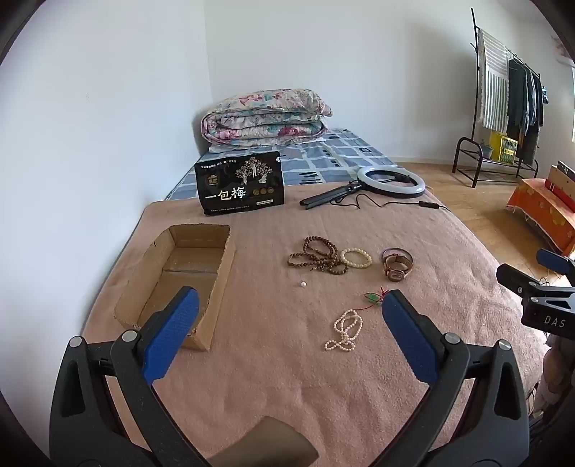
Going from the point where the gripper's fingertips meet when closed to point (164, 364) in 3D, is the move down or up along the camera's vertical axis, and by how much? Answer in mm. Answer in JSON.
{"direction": "down", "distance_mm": 21}

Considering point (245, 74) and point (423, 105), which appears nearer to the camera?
point (245, 74)

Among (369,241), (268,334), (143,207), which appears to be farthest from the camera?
(143,207)

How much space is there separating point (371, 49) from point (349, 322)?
6.129 feet

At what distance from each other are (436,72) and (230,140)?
6.151ft

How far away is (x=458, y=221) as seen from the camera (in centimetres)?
51.8

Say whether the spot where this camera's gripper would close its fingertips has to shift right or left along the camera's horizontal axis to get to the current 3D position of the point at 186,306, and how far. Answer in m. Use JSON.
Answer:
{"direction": "left", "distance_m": 0.049}

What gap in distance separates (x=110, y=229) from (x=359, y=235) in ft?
2.118

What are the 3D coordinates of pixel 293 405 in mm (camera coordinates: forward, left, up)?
(218, -7, -230)

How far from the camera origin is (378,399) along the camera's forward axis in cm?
20.9

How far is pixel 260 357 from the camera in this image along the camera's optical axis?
0.919 feet

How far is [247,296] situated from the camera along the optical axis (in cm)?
37.3

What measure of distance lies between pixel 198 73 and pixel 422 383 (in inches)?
65.38

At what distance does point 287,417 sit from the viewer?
0.669ft

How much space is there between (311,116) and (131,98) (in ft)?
2.986

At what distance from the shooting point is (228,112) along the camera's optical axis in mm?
1042

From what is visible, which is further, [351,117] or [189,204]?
[351,117]

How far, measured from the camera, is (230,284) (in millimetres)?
397

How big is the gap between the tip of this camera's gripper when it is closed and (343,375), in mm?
218

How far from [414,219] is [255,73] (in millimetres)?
1473

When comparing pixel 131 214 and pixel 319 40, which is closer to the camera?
pixel 131 214

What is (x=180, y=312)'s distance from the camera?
0.290 ft

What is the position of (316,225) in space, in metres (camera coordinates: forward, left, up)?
(0.534, -0.068, 0.004)

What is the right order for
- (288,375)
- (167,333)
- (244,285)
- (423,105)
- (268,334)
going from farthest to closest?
(423,105) > (244,285) > (268,334) > (288,375) > (167,333)

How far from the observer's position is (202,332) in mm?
266

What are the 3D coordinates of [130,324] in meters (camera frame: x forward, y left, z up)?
(0.266, 0.256, -0.158)

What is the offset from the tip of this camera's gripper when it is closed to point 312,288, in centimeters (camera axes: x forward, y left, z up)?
(25.0, -4.3, -7.3)
